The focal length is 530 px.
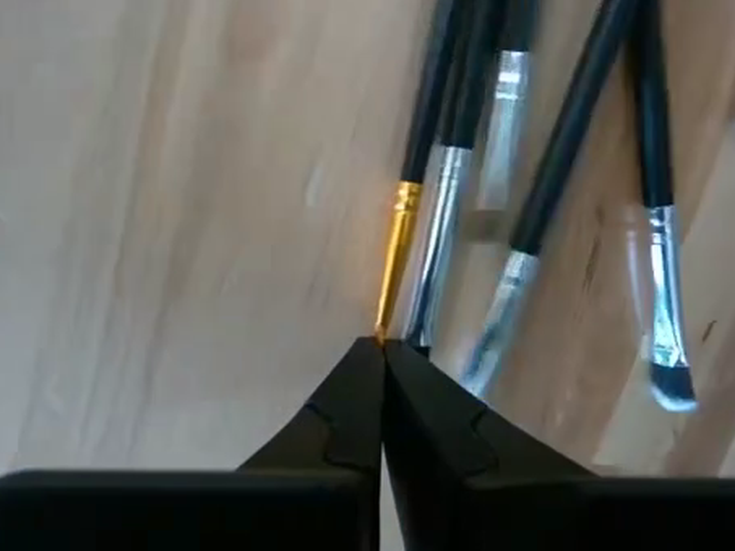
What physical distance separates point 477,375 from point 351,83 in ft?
0.22

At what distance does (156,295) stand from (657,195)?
10.6 cm

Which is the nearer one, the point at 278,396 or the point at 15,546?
the point at 15,546

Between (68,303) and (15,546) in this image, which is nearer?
(15,546)

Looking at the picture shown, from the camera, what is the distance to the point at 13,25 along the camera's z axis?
0.08m

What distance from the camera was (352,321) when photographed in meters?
0.11

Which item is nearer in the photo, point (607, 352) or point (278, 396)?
point (278, 396)

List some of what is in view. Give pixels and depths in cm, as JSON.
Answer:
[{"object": "gold-ferruled brush", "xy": [390, 277], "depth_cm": 10.6}]

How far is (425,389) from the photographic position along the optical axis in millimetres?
81

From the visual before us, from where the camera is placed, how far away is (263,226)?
0.317 feet

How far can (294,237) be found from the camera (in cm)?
9.9

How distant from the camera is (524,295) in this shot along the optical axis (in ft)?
0.39

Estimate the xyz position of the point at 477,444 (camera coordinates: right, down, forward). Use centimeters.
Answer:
(1.3, 2.1, 6.5)

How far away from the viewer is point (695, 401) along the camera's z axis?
14.0 cm

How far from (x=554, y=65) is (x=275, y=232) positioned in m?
0.07

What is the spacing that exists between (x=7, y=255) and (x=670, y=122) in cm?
13.5

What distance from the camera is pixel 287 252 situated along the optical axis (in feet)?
0.33

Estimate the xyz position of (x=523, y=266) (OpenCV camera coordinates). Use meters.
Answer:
(0.033, -0.002, 0.116)
